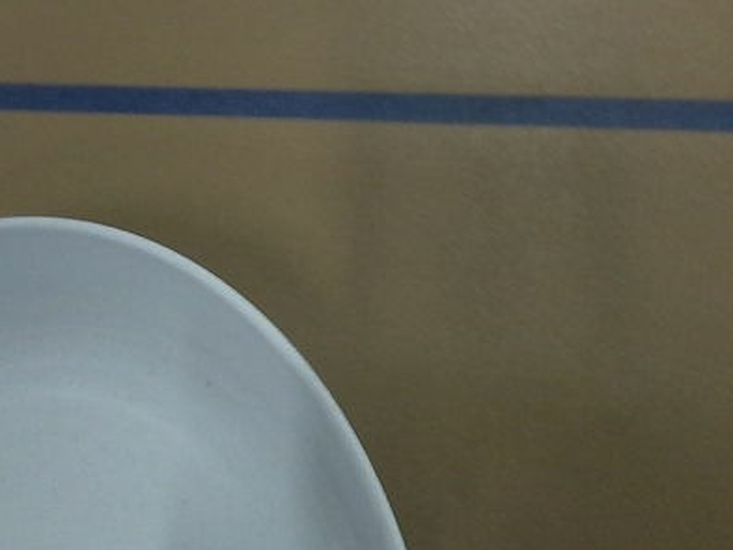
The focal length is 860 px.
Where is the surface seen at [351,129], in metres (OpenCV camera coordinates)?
(-0.005, -0.044, 0.263)

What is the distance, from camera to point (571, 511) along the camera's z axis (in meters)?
0.220

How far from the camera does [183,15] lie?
28.4cm

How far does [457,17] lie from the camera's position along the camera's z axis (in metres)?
0.271

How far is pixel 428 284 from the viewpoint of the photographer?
0.245 meters

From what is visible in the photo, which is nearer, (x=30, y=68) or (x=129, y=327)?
(x=129, y=327)

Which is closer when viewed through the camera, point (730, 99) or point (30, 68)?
point (730, 99)

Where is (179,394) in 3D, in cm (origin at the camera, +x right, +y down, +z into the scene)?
(-4.6, 2.9, 21.1)

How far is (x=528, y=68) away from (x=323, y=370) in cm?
11.1

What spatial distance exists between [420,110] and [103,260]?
0.108 metres

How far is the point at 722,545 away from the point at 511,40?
155 millimetres

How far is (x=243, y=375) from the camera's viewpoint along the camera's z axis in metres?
0.202

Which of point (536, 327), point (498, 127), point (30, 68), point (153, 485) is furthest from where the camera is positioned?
point (30, 68)

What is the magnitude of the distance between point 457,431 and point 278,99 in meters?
0.117

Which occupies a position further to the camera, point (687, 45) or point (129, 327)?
point (687, 45)

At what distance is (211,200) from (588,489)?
136mm

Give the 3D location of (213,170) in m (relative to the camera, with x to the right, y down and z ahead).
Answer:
(-0.047, -0.032, 0.265)

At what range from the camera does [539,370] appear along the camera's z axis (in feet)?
0.764

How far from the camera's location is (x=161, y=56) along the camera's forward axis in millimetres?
280

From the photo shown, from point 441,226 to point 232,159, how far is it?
2.69 inches

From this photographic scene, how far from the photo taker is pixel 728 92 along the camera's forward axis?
0.252m

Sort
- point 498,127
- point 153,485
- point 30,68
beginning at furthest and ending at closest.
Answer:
point 30,68 > point 498,127 > point 153,485

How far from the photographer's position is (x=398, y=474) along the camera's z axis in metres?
0.227
